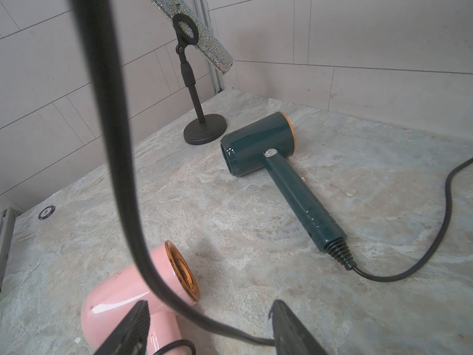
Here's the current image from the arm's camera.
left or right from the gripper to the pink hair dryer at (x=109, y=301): Left
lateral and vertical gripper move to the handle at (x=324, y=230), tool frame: 13.1 centimeters right and 5.3 centimeters down
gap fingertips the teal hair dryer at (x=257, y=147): 28.3 centimeters
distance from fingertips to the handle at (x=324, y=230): 19.3 centimeters
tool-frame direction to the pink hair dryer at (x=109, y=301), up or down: Down
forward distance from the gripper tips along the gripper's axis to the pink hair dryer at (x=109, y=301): 8.0 centimeters
